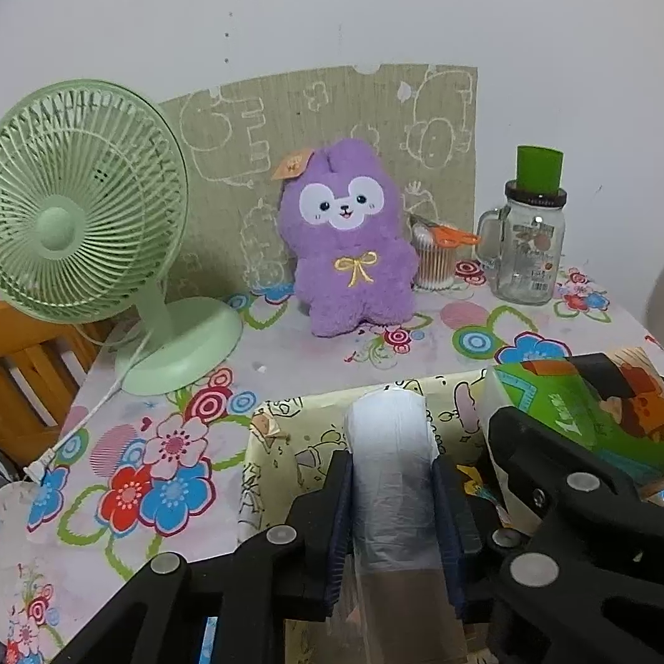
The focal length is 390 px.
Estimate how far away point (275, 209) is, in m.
0.45
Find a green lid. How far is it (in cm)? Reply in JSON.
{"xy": [538, 165], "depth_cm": 34.9}
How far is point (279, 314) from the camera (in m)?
0.46
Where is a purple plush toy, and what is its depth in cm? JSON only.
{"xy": [340, 213], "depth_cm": 37.6}
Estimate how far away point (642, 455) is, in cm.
9.8
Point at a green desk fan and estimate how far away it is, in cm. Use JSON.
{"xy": [76, 202], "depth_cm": 19.0}
